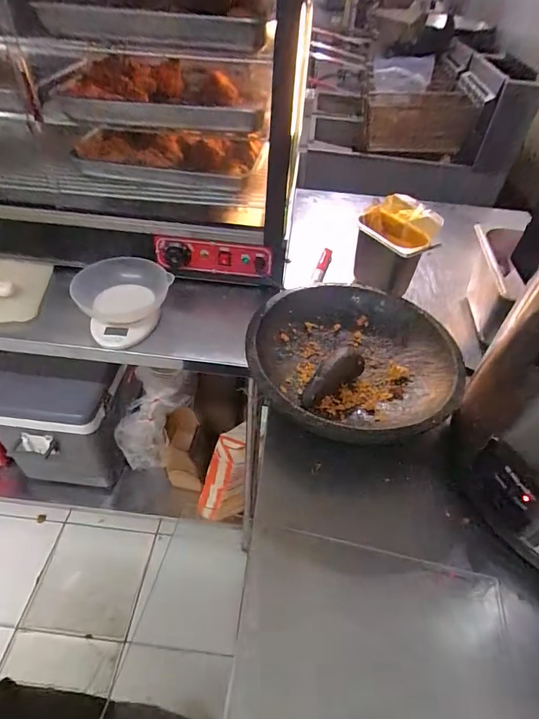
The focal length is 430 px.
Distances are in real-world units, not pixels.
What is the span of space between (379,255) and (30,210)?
0.698 m

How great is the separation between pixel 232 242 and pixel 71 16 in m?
0.406

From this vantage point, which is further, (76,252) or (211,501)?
(211,501)

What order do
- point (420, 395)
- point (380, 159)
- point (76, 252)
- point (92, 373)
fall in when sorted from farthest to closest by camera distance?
point (380, 159), point (92, 373), point (76, 252), point (420, 395)

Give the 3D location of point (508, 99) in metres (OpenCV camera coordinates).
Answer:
(0.783, -0.850, 1.401)

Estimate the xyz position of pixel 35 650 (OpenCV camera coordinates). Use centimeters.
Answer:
(-63.2, 78.6, 115.7)

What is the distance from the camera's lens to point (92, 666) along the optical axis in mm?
1144

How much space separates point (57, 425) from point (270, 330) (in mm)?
704

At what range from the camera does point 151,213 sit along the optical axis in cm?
86.1

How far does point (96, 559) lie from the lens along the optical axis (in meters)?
1.324

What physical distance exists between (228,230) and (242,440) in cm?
59.6

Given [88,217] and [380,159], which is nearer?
[88,217]

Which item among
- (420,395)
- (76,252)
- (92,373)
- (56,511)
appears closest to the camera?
(420,395)

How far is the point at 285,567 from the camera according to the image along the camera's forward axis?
526 mm

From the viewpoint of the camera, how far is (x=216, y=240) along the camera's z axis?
841mm

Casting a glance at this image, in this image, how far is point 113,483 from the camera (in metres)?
1.311

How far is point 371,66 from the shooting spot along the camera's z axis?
1791 millimetres

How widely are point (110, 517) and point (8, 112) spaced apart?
3.716 ft

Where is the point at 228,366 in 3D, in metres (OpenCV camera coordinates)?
(-0.073, 0.013, 0.769)

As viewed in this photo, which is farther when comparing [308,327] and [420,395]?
[308,327]

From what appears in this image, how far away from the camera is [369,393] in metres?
0.685

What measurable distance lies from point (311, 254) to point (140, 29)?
74.3cm

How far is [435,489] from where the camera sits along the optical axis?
60.6cm
